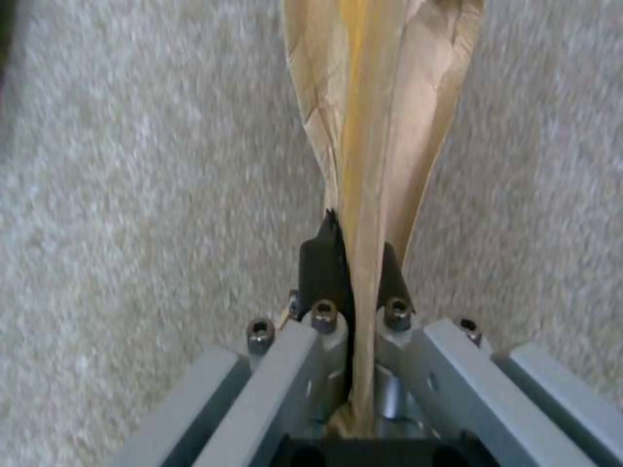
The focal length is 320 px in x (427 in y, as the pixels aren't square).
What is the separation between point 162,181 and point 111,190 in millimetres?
26

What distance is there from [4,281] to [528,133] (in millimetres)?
248

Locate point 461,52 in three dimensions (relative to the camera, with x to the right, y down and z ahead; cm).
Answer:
(6.1, -5.6, 12.9)

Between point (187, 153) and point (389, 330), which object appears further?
point (187, 153)

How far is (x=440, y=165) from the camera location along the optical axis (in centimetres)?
13.4

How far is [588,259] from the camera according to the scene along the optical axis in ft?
0.424

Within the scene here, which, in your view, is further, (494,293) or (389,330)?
(494,293)

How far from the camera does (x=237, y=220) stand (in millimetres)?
144

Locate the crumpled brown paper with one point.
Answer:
(379, 122)

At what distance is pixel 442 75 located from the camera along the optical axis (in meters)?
0.128

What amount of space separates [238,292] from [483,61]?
0.424 ft

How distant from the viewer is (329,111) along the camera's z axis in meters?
0.130

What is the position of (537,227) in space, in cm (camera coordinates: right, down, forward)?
(9.3, -0.2, 13.1)

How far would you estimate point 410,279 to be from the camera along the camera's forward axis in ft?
0.450

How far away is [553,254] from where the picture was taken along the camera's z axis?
0.429ft

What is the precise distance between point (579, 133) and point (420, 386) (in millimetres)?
111

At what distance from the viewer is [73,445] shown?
0.498 feet
